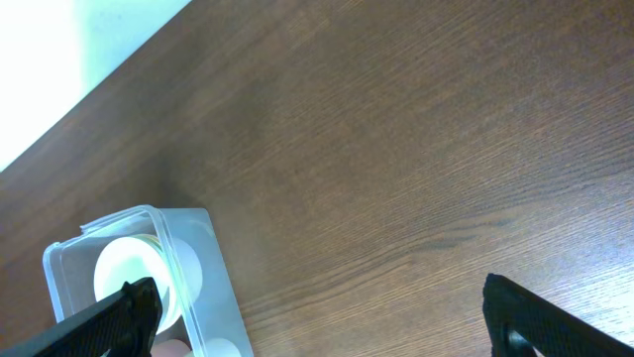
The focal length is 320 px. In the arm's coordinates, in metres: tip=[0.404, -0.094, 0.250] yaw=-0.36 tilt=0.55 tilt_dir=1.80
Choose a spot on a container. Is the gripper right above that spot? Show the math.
Container: pixel (210, 325)
Spot straight below the gripper: (395, 215)
Offset right in the picture ≈ -0.187 m
Offset up in the picture ≈ -0.119 m
Picture right, in the arm's axes = (cos(yaw), sin(yaw)) = (cos(-0.36), sin(-0.36)) = (0.936, -0.352)
Picture up, in the arm's axes = (-sin(yaw), cos(yaw)) = (0.352, 0.936)
Move = offset right × picture right + offset up × picture up = -0.187 × (0.936, -0.352) + (-0.119) × (0.352, 0.936) = (-0.217, -0.046) m
New position = tip + move = (0.404, -0.094) + (-0.217, -0.046) = (0.187, -0.140) m
Distance to move = √((-0.217)² + (-0.046)²) = 0.222 m
Lined up (within 0.02 m)? 0.222 ≥ 0.02, so no
